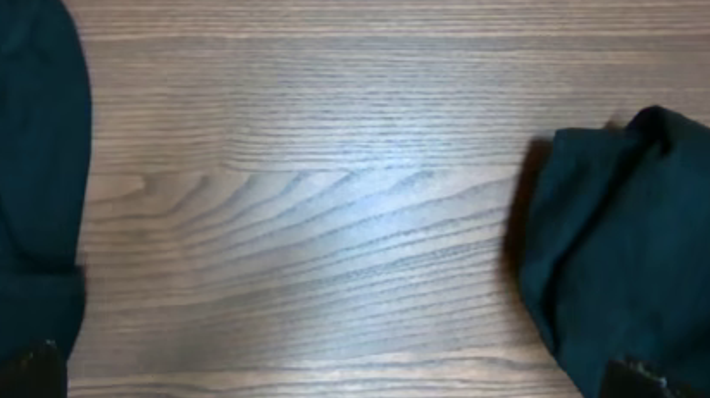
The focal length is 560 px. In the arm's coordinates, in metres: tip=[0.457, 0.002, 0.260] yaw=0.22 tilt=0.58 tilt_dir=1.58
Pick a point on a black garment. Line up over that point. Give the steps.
Black garment: pixel (695, 271)
Where the gripper would land: (276, 272)
Offset right in the picture ~ 0.258 m
Offset up in the picture ~ 0.003 m
Picture right, in the arm's axes = (cos(yaw), sin(yaw)) = (cos(0.22), sin(0.22)) = (0.976, 0.218)
Picture up, in the arm's axes = (-sin(yaw), cos(yaw)) = (-0.218, 0.976)
Move = offset right * picture right + offset up * picture up = 0.258 * (0.976, 0.218) + 0.003 * (-0.218, 0.976) = (0.251, 0.059) m
Goal = tip + move = (0.457, 0.002) + (0.251, 0.059) = (0.708, 0.061) m
Length of the move = sqrt(0.251**2 + 0.059**2) = 0.258 m
Lined up before the move (within 0.02 m)? 0.258 >= 0.02, so no
